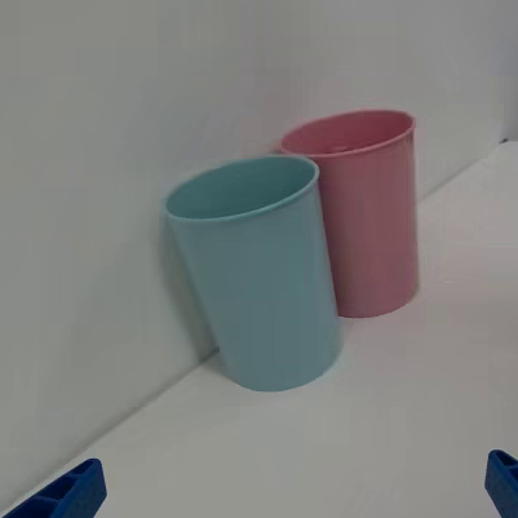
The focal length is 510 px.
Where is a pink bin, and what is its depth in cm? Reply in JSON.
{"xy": [359, 215], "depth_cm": 58.1}
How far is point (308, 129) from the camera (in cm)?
65.6
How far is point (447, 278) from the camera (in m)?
0.70
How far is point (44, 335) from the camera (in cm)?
50.5
